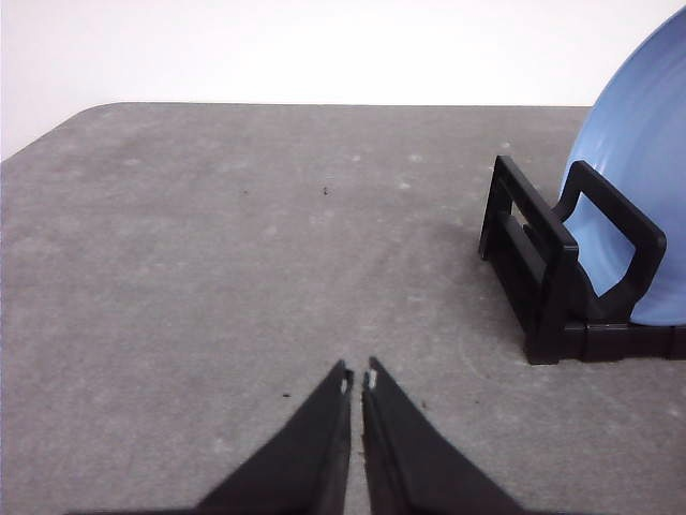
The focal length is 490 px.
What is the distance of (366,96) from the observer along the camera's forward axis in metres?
0.69

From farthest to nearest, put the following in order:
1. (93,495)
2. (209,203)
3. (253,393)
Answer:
(209,203) > (253,393) > (93,495)

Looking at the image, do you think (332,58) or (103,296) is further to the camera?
(332,58)

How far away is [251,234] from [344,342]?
0.15 metres

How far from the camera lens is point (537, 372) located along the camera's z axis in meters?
0.27

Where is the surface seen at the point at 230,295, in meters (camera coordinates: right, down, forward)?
(-0.085, 0.027, 0.331)

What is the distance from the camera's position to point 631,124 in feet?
1.13

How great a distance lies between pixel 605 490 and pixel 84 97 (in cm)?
75.4

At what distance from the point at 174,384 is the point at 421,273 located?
0.591 feet

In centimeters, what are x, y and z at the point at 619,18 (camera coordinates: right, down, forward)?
(34.0, -30.9, 63.4)

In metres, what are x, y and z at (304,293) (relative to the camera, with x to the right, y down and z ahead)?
(-0.035, 0.025, 0.333)

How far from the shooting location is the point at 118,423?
0.804 ft

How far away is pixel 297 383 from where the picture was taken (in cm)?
26.6

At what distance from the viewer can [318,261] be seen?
0.37m

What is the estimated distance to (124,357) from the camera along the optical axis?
0.926ft

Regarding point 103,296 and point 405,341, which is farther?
point 103,296

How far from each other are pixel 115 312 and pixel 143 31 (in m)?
0.48

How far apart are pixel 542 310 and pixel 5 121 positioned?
77.0cm

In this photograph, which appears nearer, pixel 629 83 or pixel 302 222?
pixel 629 83

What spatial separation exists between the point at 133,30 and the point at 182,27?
65 mm

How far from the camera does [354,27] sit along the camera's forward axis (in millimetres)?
642

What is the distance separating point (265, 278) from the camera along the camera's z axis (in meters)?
0.35

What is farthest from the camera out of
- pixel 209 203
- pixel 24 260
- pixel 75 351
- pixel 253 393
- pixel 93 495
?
pixel 209 203
